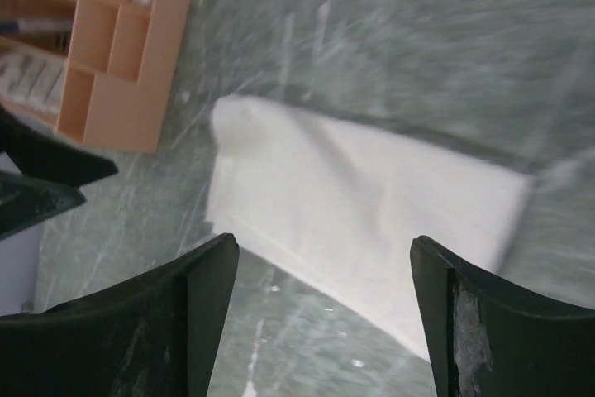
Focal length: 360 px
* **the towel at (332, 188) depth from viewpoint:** 341 mm
